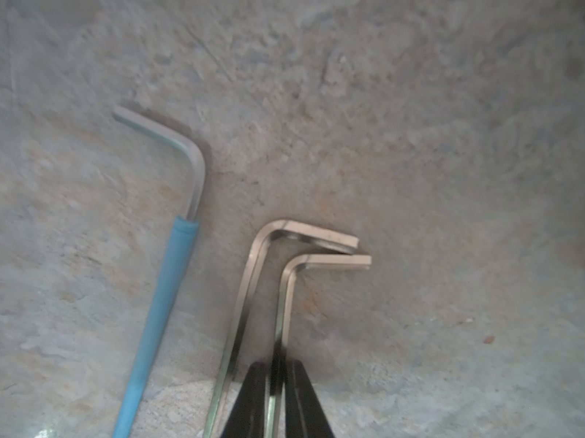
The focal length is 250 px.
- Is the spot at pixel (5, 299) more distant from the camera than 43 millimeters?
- yep
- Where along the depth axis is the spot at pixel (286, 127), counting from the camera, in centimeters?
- 7.0 centimeters
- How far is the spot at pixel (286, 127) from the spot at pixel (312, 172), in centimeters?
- 1.4 centimeters
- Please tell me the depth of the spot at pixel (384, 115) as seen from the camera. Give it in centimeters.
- 7.0 centimeters
